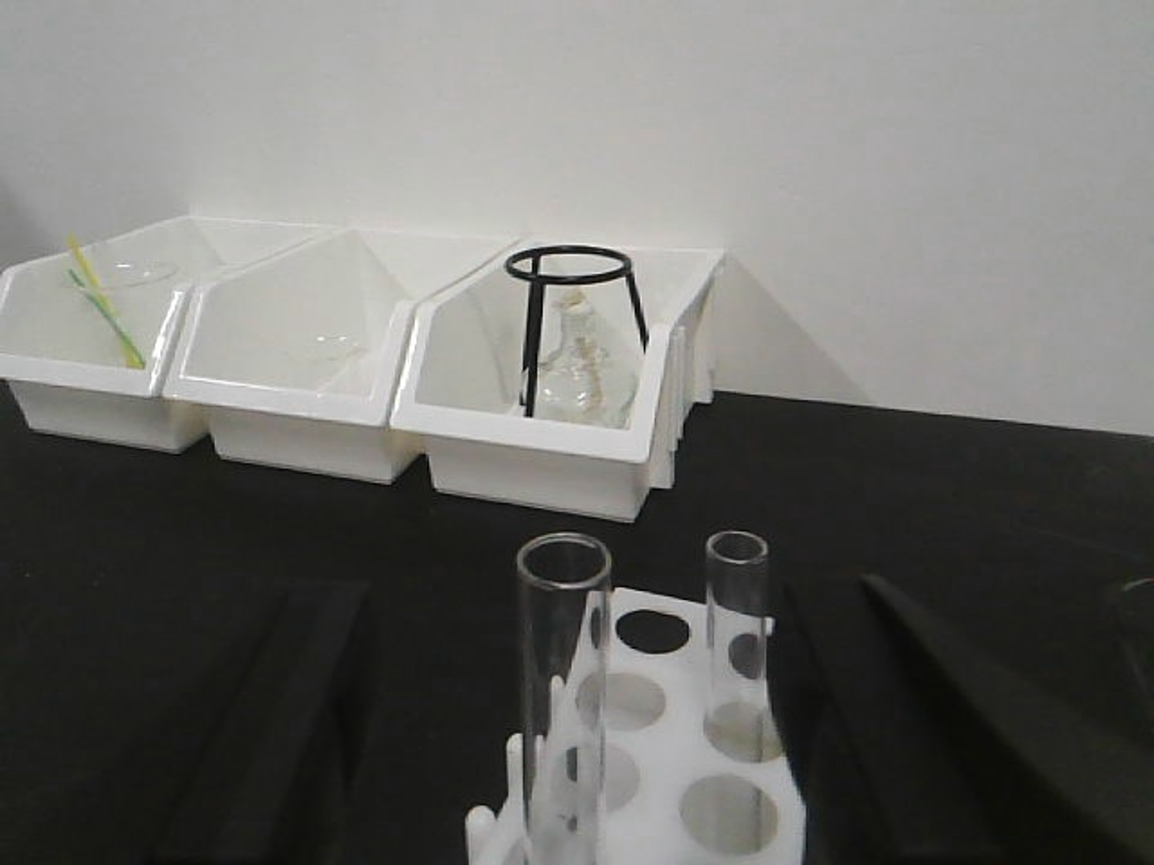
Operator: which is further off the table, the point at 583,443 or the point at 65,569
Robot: the point at 583,443
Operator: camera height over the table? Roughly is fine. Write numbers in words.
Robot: two hundred seventy-one millimetres
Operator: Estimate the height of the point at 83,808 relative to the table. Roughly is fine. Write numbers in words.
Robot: two hundred fifteen millimetres
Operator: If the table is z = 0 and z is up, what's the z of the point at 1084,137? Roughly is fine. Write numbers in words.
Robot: one hundred ninety-three millimetres
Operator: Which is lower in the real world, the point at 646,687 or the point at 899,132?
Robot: the point at 646,687
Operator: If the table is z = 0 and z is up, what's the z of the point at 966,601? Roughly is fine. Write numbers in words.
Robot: zero millimetres
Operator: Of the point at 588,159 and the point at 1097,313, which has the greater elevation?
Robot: the point at 588,159
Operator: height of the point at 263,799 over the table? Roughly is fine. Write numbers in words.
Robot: two hundred thirteen millimetres
